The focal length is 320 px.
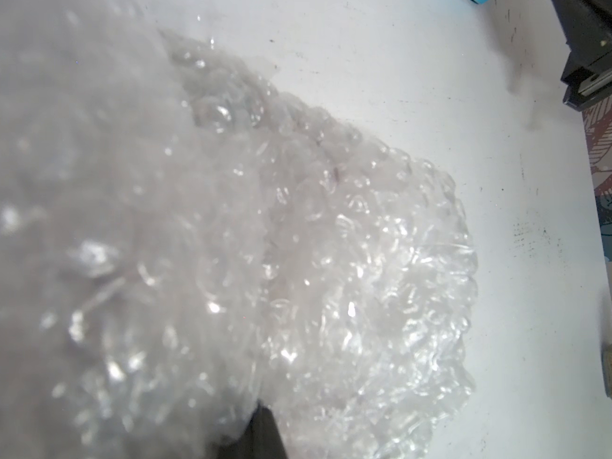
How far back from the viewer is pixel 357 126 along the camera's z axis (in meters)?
0.16

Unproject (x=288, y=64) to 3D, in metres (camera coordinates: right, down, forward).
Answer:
(-0.008, -0.063, 0.133)

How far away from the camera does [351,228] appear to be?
11.6 centimetres

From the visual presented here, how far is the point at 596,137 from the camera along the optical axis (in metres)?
0.54

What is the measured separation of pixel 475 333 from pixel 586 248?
0.29m

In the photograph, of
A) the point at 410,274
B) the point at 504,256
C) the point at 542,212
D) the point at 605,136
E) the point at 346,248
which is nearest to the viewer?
the point at 346,248

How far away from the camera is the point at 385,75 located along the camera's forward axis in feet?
0.60

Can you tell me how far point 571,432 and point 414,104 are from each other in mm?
317

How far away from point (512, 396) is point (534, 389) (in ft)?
0.13

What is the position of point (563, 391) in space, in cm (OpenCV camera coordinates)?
(22.3, 13.5, 32.0)

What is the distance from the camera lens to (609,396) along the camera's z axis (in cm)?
40.8

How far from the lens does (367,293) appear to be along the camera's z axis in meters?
0.11

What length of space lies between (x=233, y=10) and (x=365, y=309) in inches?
4.42

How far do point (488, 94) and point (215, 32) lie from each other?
236 mm

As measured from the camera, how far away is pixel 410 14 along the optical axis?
0.21 meters

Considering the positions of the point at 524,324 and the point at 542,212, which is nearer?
the point at 524,324

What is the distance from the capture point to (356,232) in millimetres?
117

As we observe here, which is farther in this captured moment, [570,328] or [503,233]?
[570,328]

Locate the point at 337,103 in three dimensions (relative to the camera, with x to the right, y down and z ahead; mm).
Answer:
(13, -53, 151)

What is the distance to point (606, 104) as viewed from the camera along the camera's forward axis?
1.726 feet

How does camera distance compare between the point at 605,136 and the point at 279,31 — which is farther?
the point at 605,136

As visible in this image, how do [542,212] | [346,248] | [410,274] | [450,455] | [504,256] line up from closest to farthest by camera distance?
[346,248] → [410,274] → [450,455] → [504,256] → [542,212]

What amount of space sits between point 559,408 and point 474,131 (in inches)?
9.35
